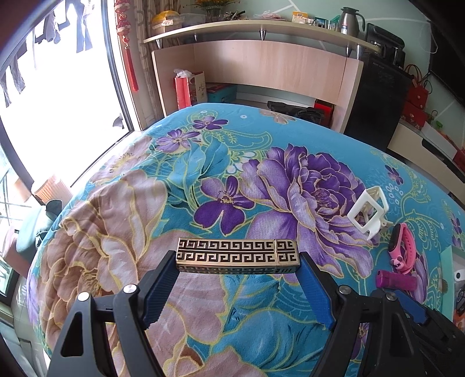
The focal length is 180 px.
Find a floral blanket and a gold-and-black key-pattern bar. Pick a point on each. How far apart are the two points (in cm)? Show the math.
Floral blanket: pixel (145, 208), depth ≈ 18.0 cm
Gold-and-black key-pattern bar: pixel (237, 255), depth ≈ 10.6 cm
Difference across the image ≈ 10.5 cm
Depth difference = 18.0 - 10.6 = 7.4 cm
Total distance = √(difference across the image² + depth difference²) = √(10.5² + 7.4²) = 12.8 cm
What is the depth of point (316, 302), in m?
0.072
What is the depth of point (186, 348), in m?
0.105
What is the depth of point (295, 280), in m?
0.143
